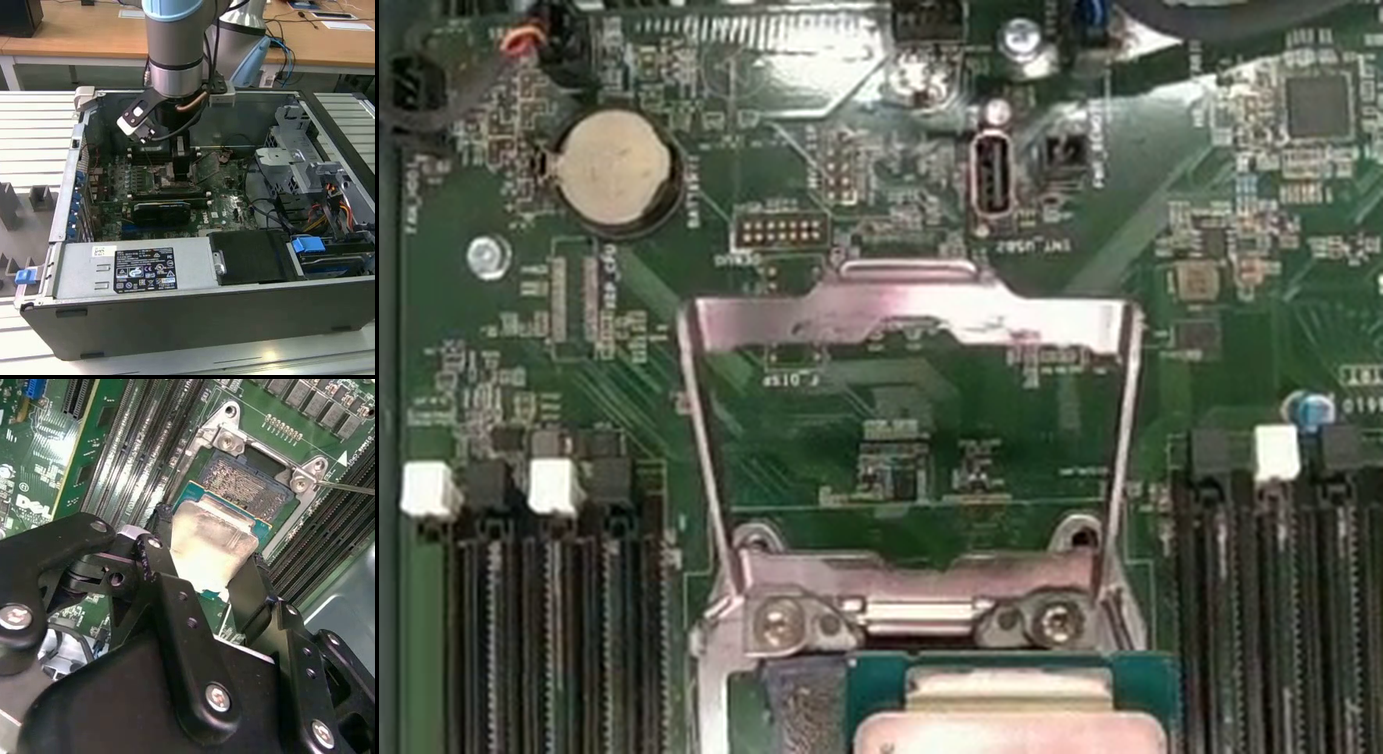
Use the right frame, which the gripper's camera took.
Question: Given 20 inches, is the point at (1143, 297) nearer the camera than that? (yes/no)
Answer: yes

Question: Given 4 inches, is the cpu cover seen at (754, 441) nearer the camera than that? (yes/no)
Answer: no

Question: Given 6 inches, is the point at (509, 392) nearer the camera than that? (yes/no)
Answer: no

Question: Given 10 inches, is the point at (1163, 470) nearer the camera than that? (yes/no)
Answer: yes

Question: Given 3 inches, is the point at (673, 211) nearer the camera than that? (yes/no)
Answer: no

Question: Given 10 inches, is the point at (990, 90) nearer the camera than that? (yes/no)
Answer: yes

